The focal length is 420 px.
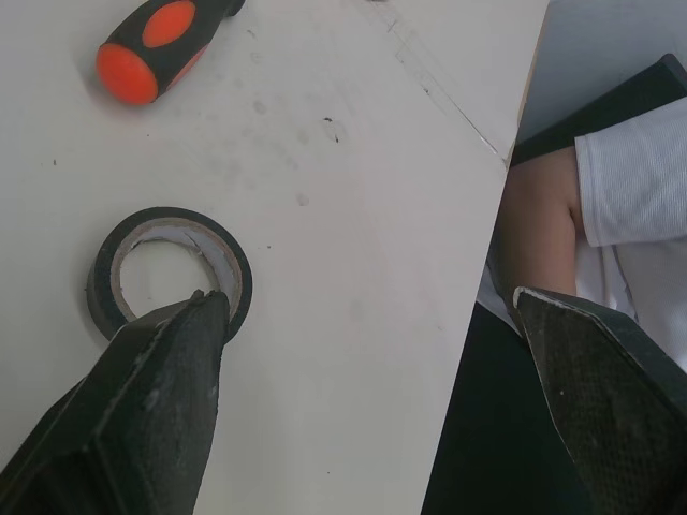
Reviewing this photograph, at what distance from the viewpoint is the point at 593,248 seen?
19.44 inches

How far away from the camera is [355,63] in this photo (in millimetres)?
233

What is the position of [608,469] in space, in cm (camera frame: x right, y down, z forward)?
(4.3, 3.4, 6.8)

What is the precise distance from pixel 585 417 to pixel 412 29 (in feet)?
0.910

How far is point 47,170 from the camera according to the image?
125 mm

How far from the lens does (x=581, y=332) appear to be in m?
0.075

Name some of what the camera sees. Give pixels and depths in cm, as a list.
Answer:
- tape roll (173,269): 13.9 cm

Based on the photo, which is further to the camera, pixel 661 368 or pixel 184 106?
pixel 184 106

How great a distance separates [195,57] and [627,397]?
0.163m

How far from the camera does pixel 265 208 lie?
170 millimetres

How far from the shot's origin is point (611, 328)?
0.070 meters

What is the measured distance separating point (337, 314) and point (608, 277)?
1.465 feet

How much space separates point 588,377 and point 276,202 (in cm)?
13.1

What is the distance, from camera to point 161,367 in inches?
2.55

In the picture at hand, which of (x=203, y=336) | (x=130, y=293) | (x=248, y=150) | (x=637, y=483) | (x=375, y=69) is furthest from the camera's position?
(x=375, y=69)

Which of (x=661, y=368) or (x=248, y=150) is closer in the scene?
(x=661, y=368)

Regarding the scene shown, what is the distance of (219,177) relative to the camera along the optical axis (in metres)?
0.160

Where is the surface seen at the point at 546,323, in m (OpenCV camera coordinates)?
(0.043, 0.013, 0.088)
